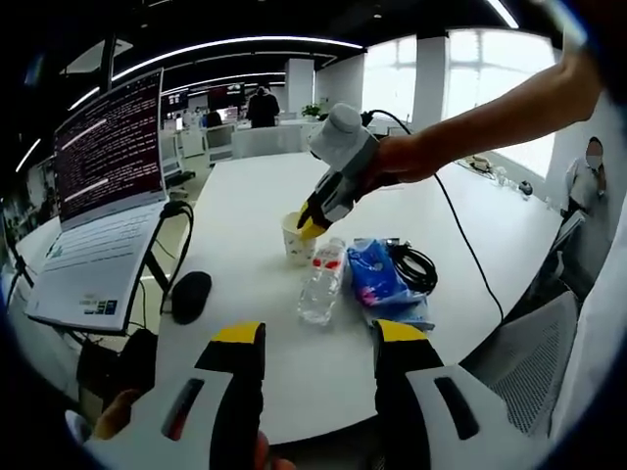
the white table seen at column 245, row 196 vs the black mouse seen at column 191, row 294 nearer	the black mouse
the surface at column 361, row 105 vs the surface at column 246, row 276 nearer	the surface at column 246, row 276
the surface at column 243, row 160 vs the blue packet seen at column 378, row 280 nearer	the blue packet seen at column 378, row 280
